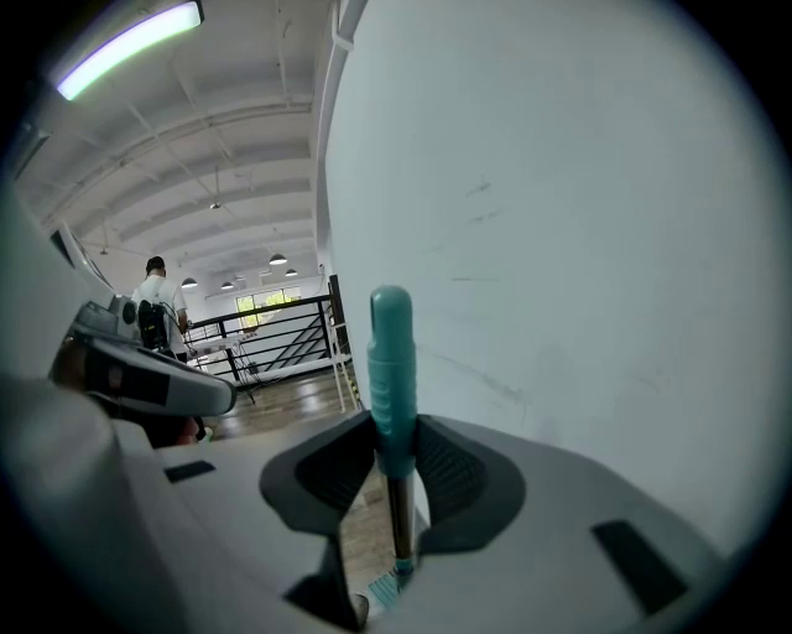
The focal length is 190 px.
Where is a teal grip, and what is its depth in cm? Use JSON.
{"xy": [391, 348], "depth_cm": 8.4}
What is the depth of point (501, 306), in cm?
16.5
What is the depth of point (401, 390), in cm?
8.6
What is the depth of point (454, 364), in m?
0.25
